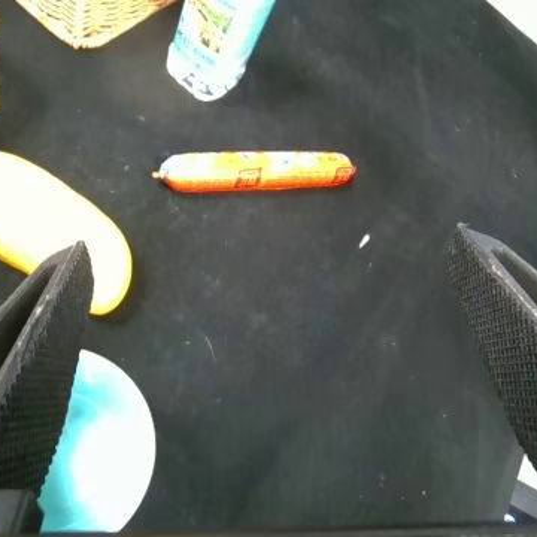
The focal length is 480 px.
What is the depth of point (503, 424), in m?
0.375
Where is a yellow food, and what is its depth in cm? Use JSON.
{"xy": [26, 217], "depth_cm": 27.3}
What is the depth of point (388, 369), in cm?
35.8
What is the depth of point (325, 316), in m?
0.359
